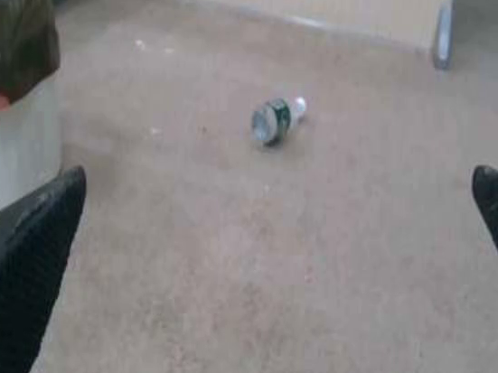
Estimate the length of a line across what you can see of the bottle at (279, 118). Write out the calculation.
Physical size ≈ 7.3 cm
Edges: (265, 104), (290, 129)
Size in the image = √((290 − 265)² + (129 − 104)²) = 35 px
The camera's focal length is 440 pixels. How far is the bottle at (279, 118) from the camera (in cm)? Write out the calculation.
Distance = focal length × physical size / size in the image = 440 × 7.3 / 35 = 91.8 cm
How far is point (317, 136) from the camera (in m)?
0.935
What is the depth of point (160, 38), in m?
1.310
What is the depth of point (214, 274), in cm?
61.5
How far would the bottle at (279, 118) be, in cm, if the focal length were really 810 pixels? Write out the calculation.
Distance = focal length × physical size / size in the image = 810 × 7.3 / 35 = 168.9 cm
